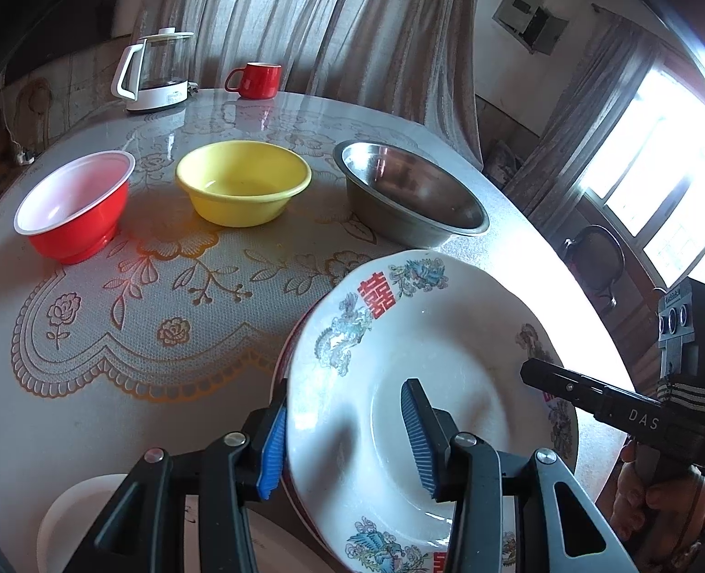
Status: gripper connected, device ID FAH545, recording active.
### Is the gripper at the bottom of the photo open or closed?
The gripper is open, with a gap between its two fingers.

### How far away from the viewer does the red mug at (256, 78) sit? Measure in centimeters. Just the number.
47.0

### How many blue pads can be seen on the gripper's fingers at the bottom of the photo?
There are two blue pads.

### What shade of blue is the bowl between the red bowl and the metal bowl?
It isn't blue; it's yellow.

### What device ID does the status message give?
FAH545

